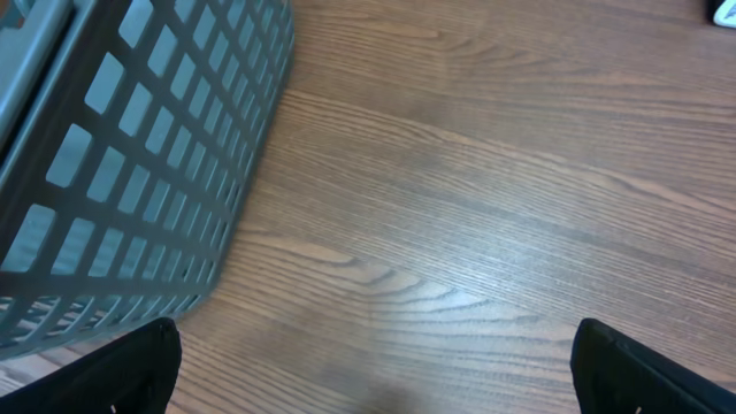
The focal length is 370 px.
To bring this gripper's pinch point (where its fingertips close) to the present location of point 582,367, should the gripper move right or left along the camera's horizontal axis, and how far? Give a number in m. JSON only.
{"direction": "right", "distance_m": 0.049}

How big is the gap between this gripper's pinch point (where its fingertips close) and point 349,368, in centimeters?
27.2

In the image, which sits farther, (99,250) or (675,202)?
(675,202)

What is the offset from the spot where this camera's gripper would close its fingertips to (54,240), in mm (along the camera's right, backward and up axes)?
(-129, -57, 20)

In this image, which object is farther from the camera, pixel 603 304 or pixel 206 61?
pixel 603 304

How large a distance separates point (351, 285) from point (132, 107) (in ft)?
0.787

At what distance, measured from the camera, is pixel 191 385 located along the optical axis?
347mm

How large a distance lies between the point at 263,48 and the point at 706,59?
1.544 feet

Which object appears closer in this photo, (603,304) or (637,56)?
(603,304)

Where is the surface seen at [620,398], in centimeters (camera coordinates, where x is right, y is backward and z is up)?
(4.9, -7.3, -3.8)

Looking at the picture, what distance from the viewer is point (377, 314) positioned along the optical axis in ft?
1.157

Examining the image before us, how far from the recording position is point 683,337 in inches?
13.02

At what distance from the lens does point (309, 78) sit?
0.430 metres

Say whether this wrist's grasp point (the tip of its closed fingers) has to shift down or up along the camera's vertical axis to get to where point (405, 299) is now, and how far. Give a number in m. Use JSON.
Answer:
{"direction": "down", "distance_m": 0.053}

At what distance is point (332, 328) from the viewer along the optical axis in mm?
352

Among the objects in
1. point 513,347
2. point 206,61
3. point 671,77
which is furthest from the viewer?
point 671,77

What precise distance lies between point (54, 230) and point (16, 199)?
0.025m

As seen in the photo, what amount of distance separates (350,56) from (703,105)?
38.5 centimetres

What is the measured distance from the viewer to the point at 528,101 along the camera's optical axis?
40.5cm

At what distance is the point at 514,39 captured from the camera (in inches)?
16.89

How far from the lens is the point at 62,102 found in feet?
0.438

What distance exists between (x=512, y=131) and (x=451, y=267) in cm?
16.1

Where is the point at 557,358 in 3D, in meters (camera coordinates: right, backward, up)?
(0.168, -0.332, -0.135)

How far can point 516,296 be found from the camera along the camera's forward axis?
1.146ft

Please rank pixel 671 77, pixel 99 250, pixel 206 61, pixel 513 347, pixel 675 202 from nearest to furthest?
pixel 99 250
pixel 206 61
pixel 513 347
pixel 675 202
pixel 671 77

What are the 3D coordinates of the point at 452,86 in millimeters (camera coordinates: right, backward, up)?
(92, -416, 135)

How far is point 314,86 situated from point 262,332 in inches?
10.63
